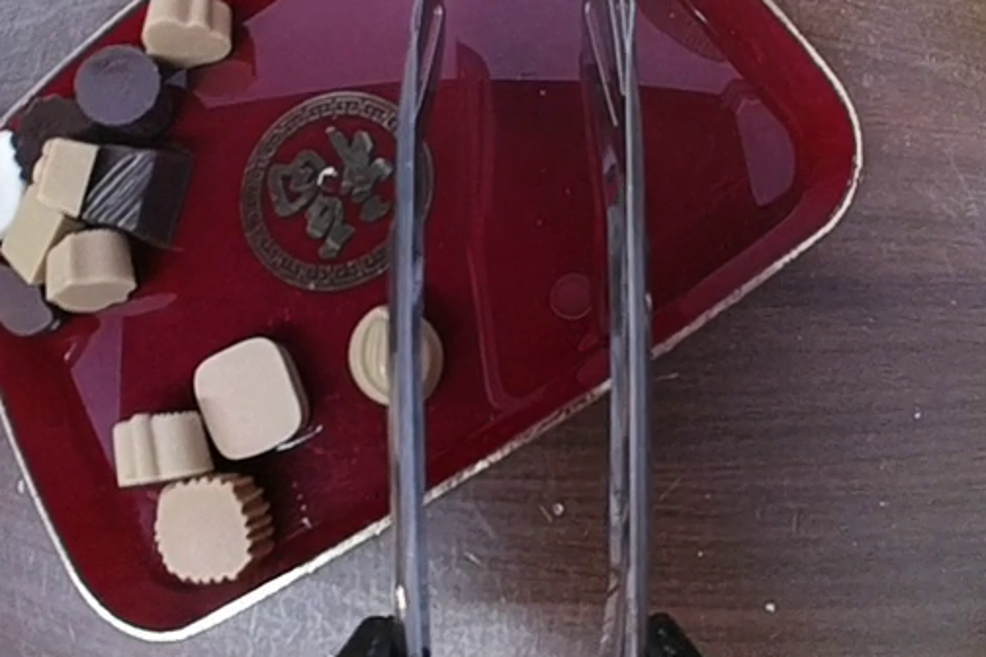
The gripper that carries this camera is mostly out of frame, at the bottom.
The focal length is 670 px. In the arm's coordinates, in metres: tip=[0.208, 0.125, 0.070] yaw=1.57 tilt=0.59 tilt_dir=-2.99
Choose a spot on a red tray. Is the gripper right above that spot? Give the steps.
Red tray: at (752, 124)
Spot straight below the gripper: (543, 554)
Offset right in the picture ≈ 0.058 m
Offset up in the picture ≈ 0.107 m
Picture right, in the arm's axes = (cos(yaw), sin(yaw)) = (cos(1.57), sin(1.57)) = (0.001, 1.000)
Picture up, in the arm's axes = (-sin(yaw), cos(yaw)) = (-1.000, 0.001)
Move = offset right * picture right + offset up * picture up = 0.058 * (0.001, 1.000) + 0.107 * (-1.000, 0.001) = (-0.107, 0.058) m
New position = tip + move = (0.208, 0.125) + (-0.107, 0.058) = (0.101, 0.183) m
Length of the move = sqrt((-0.107)^2 + 0.058^2) = 0.122 m
Lined up (within 0.02 m)? 0.122 >= 0.02, so no
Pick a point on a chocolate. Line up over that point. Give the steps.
Chocolate: at (120, 90)
Spot straight below the gripper: (543, 554)
Offset right in the picture ≈ -0.116 m
Offset up in the picture ≈ 0.124 m
Picture right, in the arm's axes = (cos(yaw), sin(yaw)) = (cos(1.57), sin(1.57)) = (0.001, 1.000)
Picture up, in the arm's axes = (-sin(yaw), cos(yaw)) = (-1.000, 0.001)
Move = offset right * picture right + offset up * picture up = -0.116 * (0.001, 1.000) + 0.124 * (-1.000, 0.001) = (-0.124, -0.116) m
New position = tip + move = (0.208, 0.125) + (-0.124, -0.116) = (0.084, 0.009) m
Length of the move = sqrt((-0.124)^2 + (-0.116)^2) = 0.170 m
Lined up already (within 0.02 m)? 0.170 >= 0.02, so no
